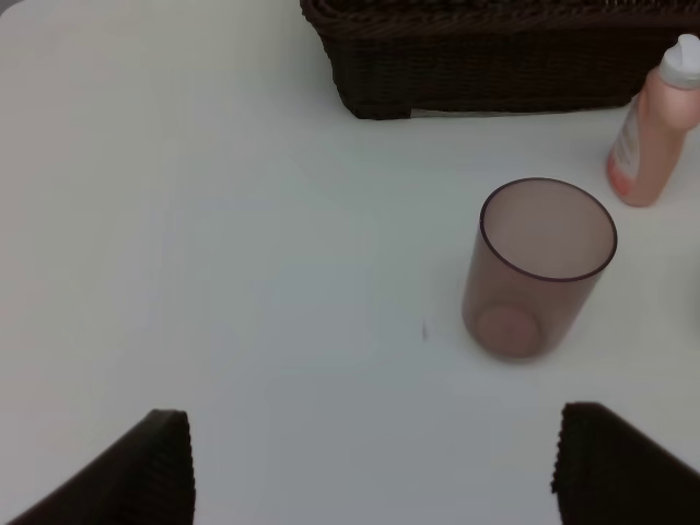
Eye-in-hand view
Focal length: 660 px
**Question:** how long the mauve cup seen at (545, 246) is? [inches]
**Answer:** Roughly 4.1 in

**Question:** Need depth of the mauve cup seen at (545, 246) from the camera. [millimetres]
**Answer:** Roughly 377 mm

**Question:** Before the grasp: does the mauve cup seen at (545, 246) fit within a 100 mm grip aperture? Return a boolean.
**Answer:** True

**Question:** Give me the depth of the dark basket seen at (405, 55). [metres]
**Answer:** Roughly 0.468 m

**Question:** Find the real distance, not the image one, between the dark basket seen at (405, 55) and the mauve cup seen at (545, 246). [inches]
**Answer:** Roughly 7.1 in

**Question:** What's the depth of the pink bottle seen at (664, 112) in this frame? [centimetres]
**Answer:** Roughly 41.9 cm

